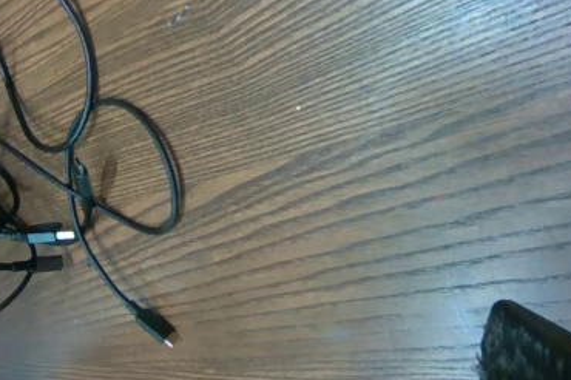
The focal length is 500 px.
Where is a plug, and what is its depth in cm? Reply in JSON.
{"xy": [152, 320], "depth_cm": 33.6}
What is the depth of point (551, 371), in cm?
7.5
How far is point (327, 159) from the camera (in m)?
0.235
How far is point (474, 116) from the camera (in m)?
0.195
